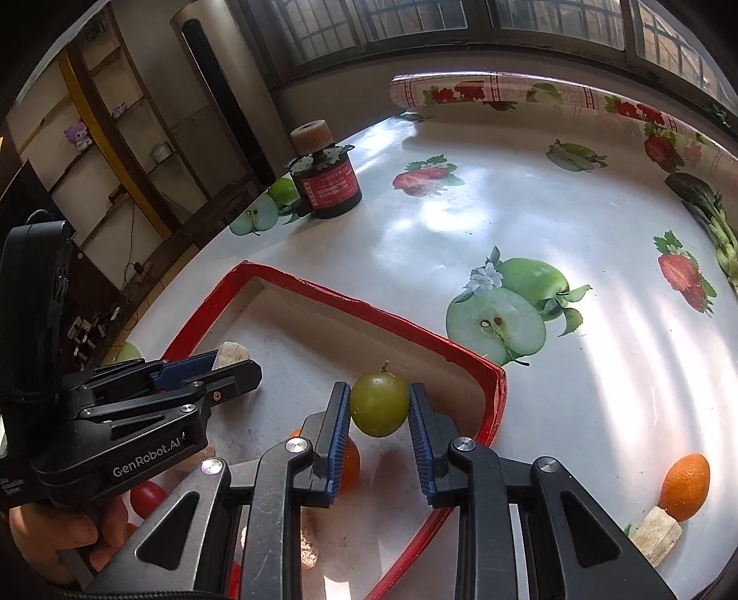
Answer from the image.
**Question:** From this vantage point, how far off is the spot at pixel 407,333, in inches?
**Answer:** It's roughly 5.4in from the lens.

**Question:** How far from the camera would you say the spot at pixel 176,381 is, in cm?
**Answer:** Approximately 14.3cm.

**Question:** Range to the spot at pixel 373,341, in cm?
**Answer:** Roughly 16.2cm from the viewpoint.

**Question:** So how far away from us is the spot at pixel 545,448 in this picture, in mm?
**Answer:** Depth: 108mm.

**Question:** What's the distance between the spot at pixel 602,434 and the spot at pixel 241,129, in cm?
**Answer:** Straight line: 191.1cm.

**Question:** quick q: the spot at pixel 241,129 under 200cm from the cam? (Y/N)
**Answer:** Y

